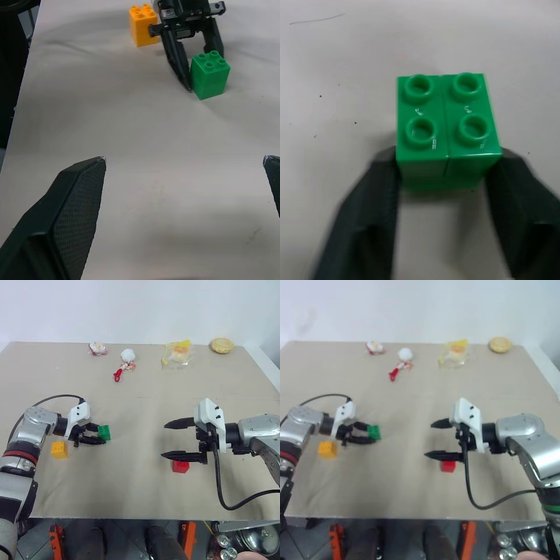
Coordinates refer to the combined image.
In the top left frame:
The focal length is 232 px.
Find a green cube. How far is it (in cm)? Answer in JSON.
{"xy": [209, 74], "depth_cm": 23.1}
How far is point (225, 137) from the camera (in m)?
0.228
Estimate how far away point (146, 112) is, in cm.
24.3
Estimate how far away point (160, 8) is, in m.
0.257
